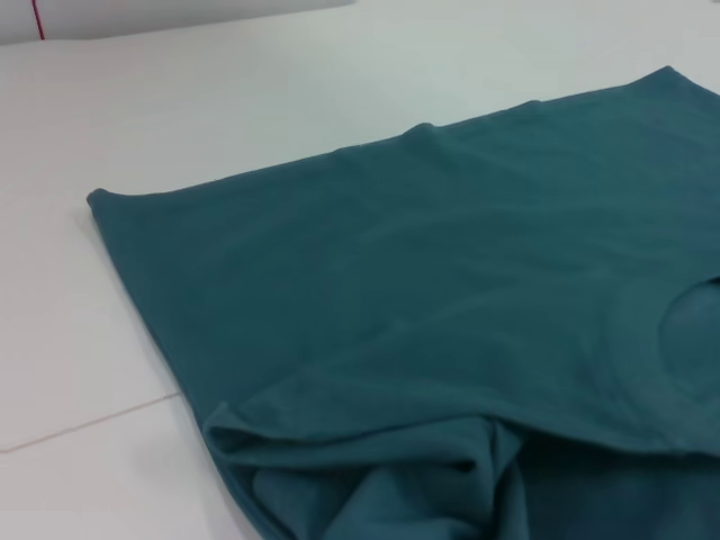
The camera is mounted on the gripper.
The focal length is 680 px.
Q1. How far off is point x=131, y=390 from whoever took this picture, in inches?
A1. Roughly 12.6 inches from the viewpoint.

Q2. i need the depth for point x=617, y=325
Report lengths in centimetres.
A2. 35.6 centimetres.

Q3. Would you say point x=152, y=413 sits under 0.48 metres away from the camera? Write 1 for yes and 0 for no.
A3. 1

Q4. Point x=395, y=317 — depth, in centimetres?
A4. I'd estimate 36.2 centimetres.

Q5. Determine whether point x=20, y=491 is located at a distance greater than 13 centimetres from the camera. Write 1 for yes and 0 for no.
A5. 1

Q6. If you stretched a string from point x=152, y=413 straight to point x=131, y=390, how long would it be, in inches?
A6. Roughly 0.8 inches in a straight line.

